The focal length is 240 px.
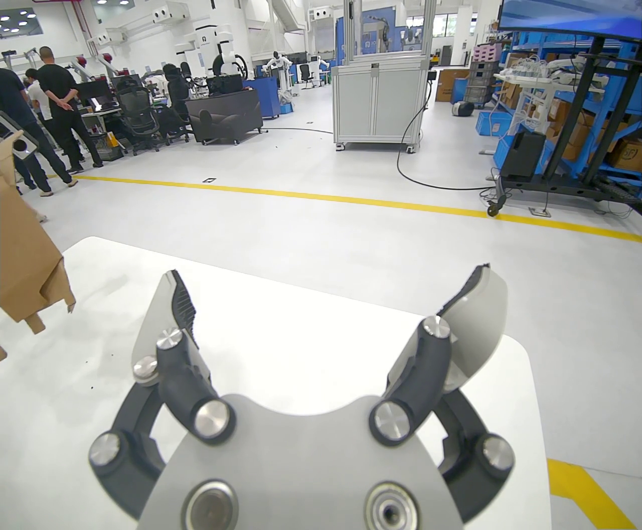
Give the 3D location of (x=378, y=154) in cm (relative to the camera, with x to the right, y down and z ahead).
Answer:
(73.7, -114.9, 271.9)

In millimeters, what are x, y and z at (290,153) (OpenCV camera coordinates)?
(-292, -1208, 2864)

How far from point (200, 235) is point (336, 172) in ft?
4.60

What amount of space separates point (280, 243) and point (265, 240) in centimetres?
11.2

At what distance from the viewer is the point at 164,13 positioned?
3355 mm

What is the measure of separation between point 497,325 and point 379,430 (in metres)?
0.05

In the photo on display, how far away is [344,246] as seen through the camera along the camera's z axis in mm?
1460

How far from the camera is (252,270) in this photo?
4.458 feet

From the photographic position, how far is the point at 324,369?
0.32 m

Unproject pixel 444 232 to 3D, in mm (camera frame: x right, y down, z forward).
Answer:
(820, -137, 1489)

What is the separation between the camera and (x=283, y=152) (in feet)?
9.54

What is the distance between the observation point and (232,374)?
0.33 m

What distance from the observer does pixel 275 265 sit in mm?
1372

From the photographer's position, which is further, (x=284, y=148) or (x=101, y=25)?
(x=101, y=25)

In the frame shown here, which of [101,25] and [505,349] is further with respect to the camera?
[101,25]

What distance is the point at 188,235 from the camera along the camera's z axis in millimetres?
1662

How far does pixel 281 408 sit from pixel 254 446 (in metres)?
0.28

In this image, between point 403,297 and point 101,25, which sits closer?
point 403,297

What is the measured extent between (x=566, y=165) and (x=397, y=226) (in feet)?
5.16

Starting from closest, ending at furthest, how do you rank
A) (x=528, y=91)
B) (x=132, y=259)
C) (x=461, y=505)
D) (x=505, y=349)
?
(x=461, y=505) → (x=505, y=349) → (x=132, y=259) → (x=528, y=91)

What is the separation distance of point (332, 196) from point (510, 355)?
5.848 ft

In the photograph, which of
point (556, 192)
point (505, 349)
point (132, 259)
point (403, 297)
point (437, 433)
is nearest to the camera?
point (437, 433)

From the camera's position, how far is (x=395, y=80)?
7.424ft
